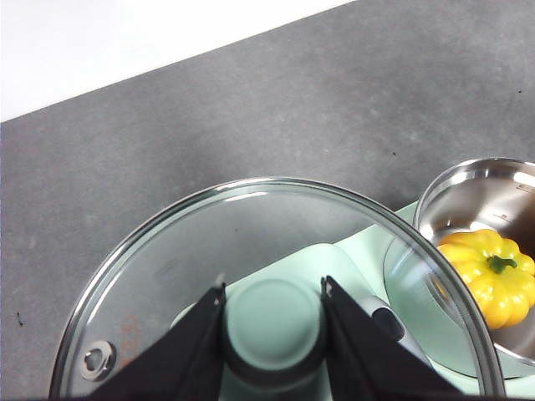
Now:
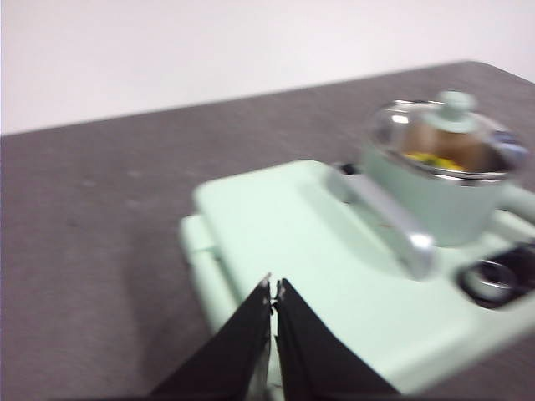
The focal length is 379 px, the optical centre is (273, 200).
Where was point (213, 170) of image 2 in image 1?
hidden
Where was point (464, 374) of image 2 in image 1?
out of view
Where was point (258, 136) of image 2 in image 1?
[252, 130]
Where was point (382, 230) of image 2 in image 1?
out of view
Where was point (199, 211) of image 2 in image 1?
hidden
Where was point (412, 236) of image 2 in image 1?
out of view
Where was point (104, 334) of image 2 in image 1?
out of view
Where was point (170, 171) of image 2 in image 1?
[141, 210]
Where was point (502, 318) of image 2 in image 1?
out of view
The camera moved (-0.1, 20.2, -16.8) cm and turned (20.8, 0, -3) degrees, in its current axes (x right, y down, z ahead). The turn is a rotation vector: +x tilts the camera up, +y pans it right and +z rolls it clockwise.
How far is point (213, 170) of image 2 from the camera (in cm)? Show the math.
In image 1: hidden, so can't triangulate
Depth ≈ 58.0 cm
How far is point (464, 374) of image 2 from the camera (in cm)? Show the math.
In image 1: out of view, so can't triangulate
Depth ≈ 34.4 cm
